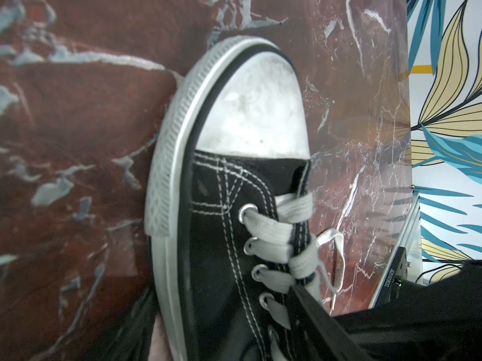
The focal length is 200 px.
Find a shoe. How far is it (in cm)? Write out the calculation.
Location: (228, 203)
Edges: (145, 220), (307, 190)
Size in the image = √((307 - 145)² + (220 - 190)²) = 165 px
Real size ≈ 7.8 cm
Distance = focal length × real size / size in the image = 200 × 7.8 / 165 = 9.5 cm
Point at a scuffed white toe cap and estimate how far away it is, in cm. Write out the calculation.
Location: (255, 125)
Edges: (252, 157), (253, 55)
Size in the image = √((253 - 252)² + (157 - 55)²) = 102 px
Real size ≈ 4.3 cm
Distance = focal length × real size / size in the image = 200 × 4.3 / 102 = 8.4 cm
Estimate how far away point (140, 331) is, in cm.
7.8
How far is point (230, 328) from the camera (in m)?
0.10
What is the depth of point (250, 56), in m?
0.09
